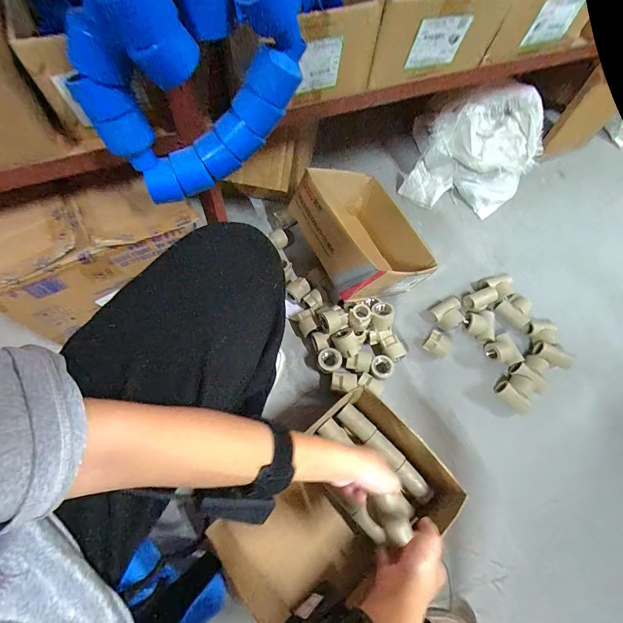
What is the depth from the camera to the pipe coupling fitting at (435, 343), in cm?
69.9
